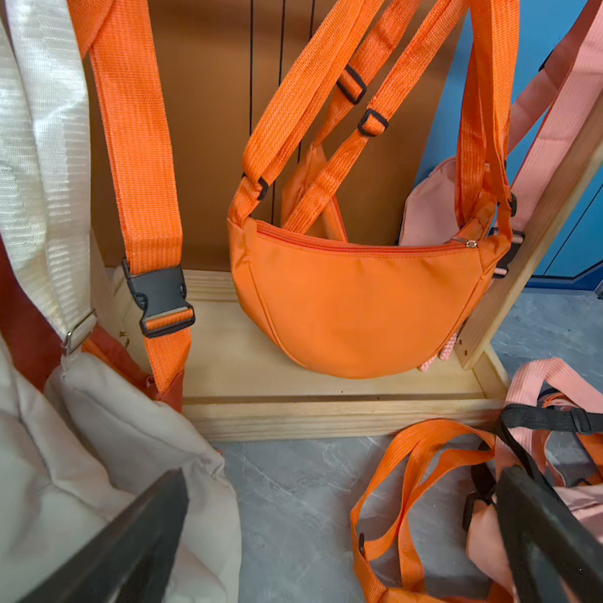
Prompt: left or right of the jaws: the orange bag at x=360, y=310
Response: Right, no doubt.

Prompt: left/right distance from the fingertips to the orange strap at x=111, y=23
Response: 15.2 centimeters left, more or less.

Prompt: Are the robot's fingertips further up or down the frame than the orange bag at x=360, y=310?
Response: The robot's fingertips are further down in the frame.

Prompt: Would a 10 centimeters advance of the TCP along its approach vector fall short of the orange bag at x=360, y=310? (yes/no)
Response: yes

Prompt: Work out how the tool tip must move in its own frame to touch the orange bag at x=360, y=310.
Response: Go 1.8 centimeters right, 10.3 centimeters down and 28.1 centimeters forward.

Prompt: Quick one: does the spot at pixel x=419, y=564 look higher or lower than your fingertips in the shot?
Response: In the shot, the spot at pixel x=419, y=564 appears lower than the fingertips.

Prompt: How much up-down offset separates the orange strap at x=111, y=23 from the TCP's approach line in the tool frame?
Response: Nudge it 13.7 centimeters up.

